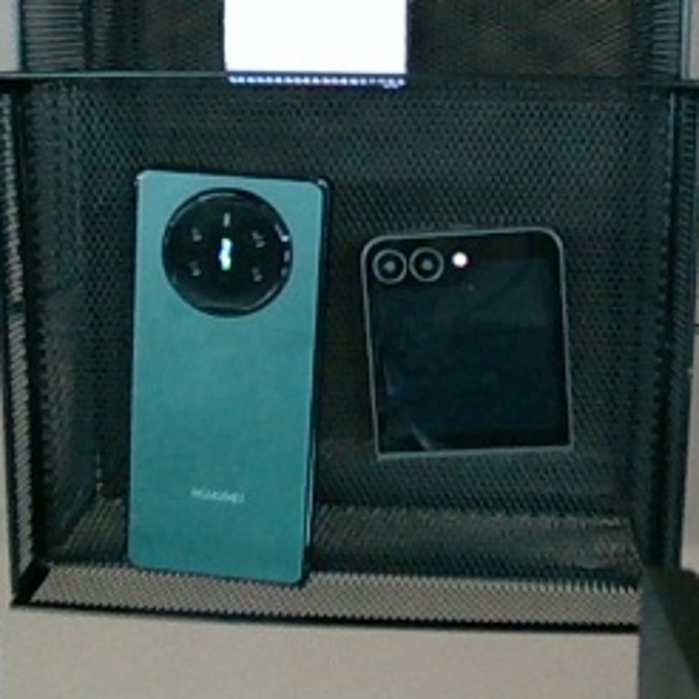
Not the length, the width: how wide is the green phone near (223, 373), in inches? Something like 2.7 in.
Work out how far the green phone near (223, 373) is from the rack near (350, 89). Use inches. Close to 4.5 in.
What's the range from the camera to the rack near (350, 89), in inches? It's 15.8 in away.
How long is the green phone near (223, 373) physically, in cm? I'd guess 15.1 cm.
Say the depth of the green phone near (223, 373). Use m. It's about 0.404 m away.
